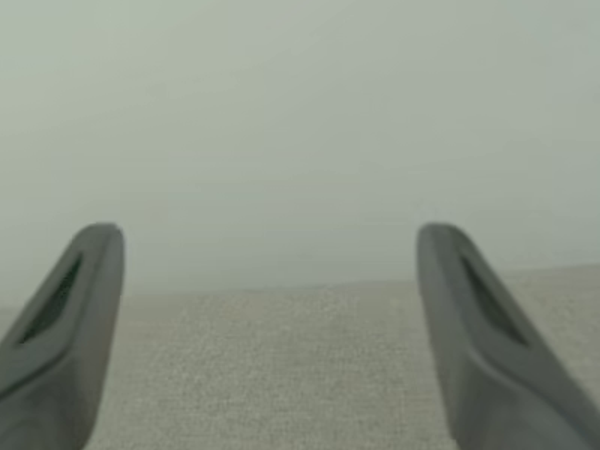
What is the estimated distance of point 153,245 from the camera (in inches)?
27.84

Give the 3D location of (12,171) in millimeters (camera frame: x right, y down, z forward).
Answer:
(-280, -53, 693)

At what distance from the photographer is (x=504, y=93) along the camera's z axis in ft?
2.025

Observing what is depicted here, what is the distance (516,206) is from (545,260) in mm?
59

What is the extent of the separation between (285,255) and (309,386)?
311 mm

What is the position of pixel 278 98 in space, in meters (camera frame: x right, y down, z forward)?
(-0.020, -0.112, 0.637)

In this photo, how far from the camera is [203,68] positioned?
632mm

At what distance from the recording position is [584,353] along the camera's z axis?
39.2 centimetres

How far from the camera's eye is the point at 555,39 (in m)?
0.595

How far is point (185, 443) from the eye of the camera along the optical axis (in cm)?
36.3

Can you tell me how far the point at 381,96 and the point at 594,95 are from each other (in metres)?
0.174

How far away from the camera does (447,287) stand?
93 mm

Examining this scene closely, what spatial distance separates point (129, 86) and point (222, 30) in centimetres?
10.0

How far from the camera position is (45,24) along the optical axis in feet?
2.068

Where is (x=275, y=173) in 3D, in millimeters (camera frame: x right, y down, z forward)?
(-24, -49, 665)

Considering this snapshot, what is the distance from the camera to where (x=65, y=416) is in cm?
8.3

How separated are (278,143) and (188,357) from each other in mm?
270

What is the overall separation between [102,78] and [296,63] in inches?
6.93
